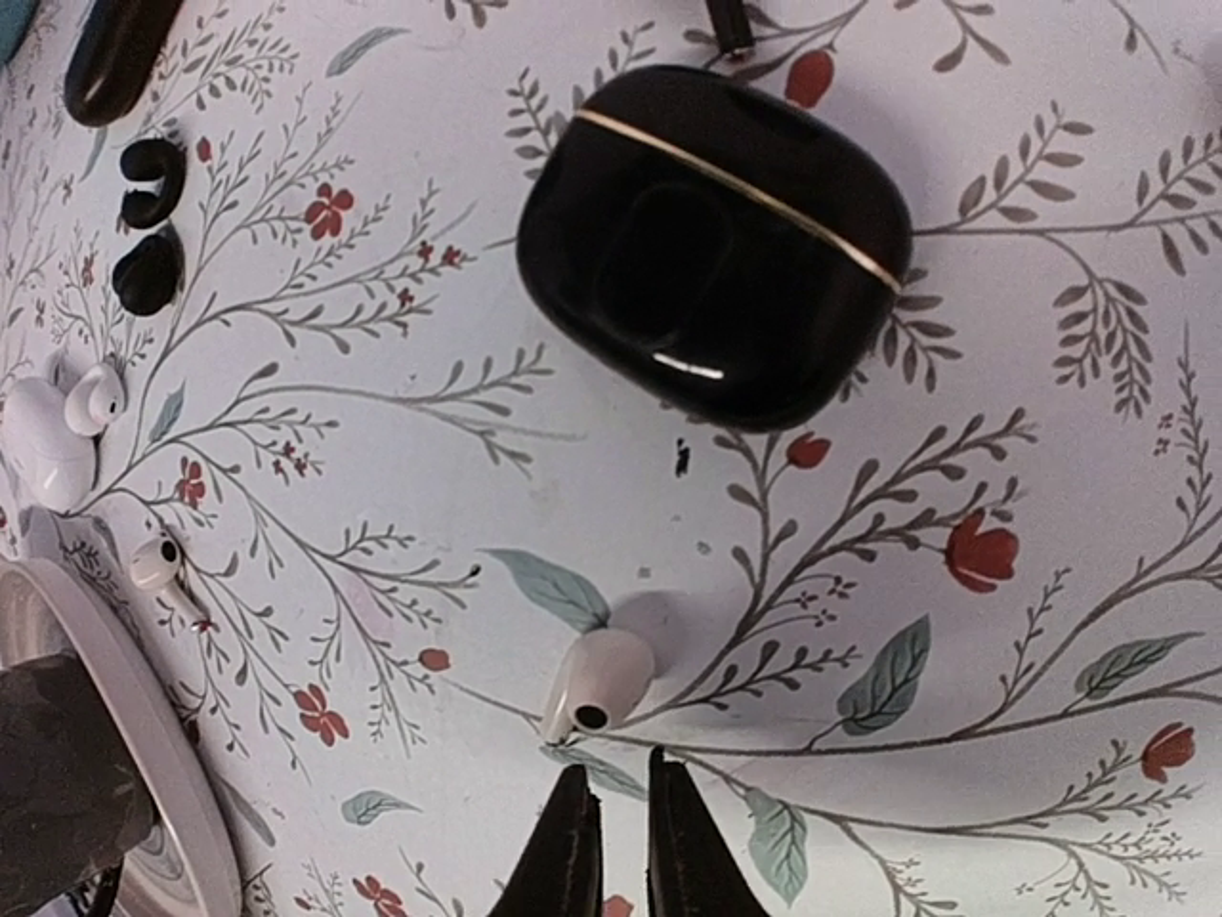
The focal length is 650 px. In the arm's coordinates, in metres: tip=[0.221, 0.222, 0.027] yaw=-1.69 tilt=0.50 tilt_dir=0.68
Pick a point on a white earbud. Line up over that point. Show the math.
White earbud: at (604, 677)
Going straight down, the gripper lands at: (661, 730)
Gap right in the picture ~ -0.007 m
Gap up in the picture ~ 0.014 m
Picture right, in the arm's axes = (cos(yaw), sin(yaw)) = (cos(-1.69), sin(-1.69)) = (-0.119, -0.993)
Picture up, in the arm's axes = (-sin(yaw), cos(yaw)) = (0.993, -0.119)
Move = gap right * picture right + gap up * picture up = -0.007 * (-0.119, -0.993) + 0.014 * (0.993, -0.119) = (0.015, 0.005) m
Target = tip + move = (0.221, 0.222) + (0.015, 0.005) = (0.236, 0.227) m
Distance to move = sqrt(0.015**2 + 0.005**2) = 0.016 m
Lined up already (within 0.02 m)? 0.016 < 0.02, so yes
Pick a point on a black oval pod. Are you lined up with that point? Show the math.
Black oval pod: at (125, 33)
Going straight down, the gripper lands at: (661, 730)
Gap right in the picture ~ -0.163 m
Gap up in the picture ~ 0.185 m
Picture right, in the arm's axes = (cos(yaw), sin(yaw)) = (cos(-1.69), sin(-1.69)) = (-0.119, -0.993)
Picture up, in the arm's axes = (-sin(yaw), cos(yaw)) = (0.993, -0.119)
Move = gap right * picture right + gap up * picture up = -0.163 * (-0.119, -0.993) + 0.185 * (0.993, -0.119) = (0.203, 0.140) m
Target = tip + move = (0.221, 0.222) + (0.203, 0.140) = (0.424, 0.362) m
Distance to move = sqrt(0.203**2 + 0.140**2) = 0.247 m
Lined up (within 0.02 m)? 0.247 >= 0.02, so no
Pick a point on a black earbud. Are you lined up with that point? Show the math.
Black earbud: at (149, 161)
Going straight down, the gripper lands at: (661, 730)
Gap right in the picture ~ -0.143 m
Gap up in the picture ~ 0.134 m
Picture right, in the arm's axes = (cos(yaw), sin(yaw)) = (cos(-1.69), sin(-1.69)) = (-0.119, -0.993)
Picture up, in the arm's axes = (-sin(yaw), cos(yaw)) = (0.993, -0.119)
Move = gap right * picture right + gap up * picture up = -0.143 * (-0.119, -0.993) + 0.134 * (0.993, -0.119) = (0.150, 0.126) m
Target = tip + move = (0.221, 0.222) + (0.150, 0.126) = (0.371, 0.348) m
Distance to move = sqrt(0.150**2 + 0.126**2) = 0.196 m
Lined up (within 0.02 m)? 0.196 >= 0.02, so no
